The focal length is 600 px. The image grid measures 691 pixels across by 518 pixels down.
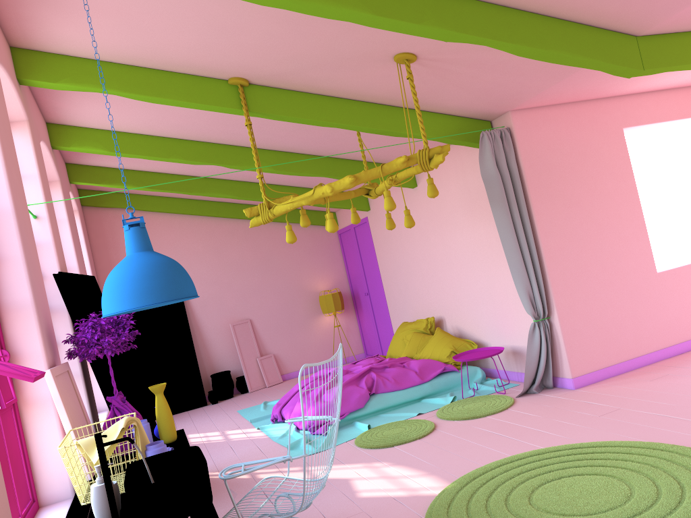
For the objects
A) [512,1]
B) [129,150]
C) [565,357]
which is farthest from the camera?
[129,150]

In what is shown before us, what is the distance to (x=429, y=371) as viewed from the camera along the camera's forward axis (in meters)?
7.35

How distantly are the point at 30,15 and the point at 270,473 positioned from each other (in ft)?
14.1

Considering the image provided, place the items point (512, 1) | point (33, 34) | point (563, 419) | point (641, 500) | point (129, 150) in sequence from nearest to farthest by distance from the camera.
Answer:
point (641, 500)
point (512, 1)
point (33, 34)
point (563, 419)
point (129, 150)

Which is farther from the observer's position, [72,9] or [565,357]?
[565,357]

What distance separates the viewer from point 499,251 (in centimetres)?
683

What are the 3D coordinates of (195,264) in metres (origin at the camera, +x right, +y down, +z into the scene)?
(-2.73, -0.03, 10.90)

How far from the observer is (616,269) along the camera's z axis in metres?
6.41

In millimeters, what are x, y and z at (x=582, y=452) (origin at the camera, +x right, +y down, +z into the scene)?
(1668, 1320, 4221)

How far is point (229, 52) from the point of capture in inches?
197

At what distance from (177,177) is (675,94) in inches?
267

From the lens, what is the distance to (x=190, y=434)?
26.8 feet

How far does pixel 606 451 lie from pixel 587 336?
7.41ft

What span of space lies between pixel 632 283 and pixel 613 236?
56 cm

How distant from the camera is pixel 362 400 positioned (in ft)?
22.4

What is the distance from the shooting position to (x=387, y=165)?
4970 millimetres

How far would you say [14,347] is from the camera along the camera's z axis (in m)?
3.49

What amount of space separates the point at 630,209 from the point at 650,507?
4104mm

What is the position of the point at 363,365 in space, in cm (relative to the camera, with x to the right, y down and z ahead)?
(24, 133, 798)

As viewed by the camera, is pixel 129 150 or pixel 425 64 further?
pixel 129 150

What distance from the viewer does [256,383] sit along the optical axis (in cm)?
1080

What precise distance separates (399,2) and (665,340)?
15.8 ft

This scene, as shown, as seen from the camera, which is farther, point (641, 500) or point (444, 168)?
point (444, 168)
